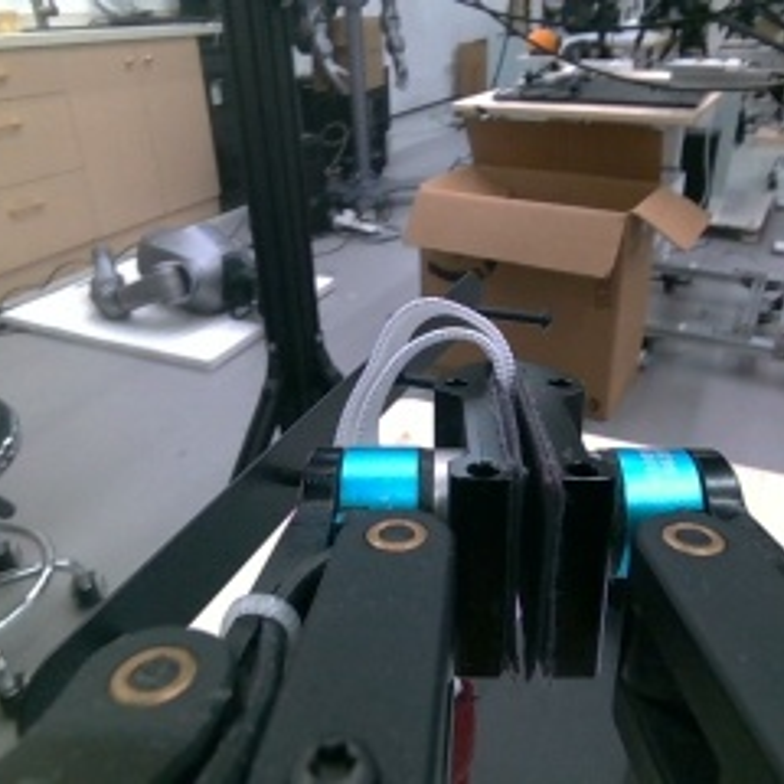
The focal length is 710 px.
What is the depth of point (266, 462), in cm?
20.2
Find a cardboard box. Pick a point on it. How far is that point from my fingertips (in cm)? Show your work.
Where the fingertips would meet: at (495, 438), depth ≈ 11.4 cm
Cardboard box: at (543, 220), depth ≈ 153.3 cm
Forward = object depth − fingertip depth = 153.3 − 11.4 = 141.9 cm
Right of the fingertips ≈ 22.6 cm
Down from the fingertips ≈ -37.8 cm
Distance = √(forward² + right² + down²) = √(141.9² + 22.6² + (-37.8)²) = 148.6 cm
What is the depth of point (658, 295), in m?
2.40
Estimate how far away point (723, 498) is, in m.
0.08
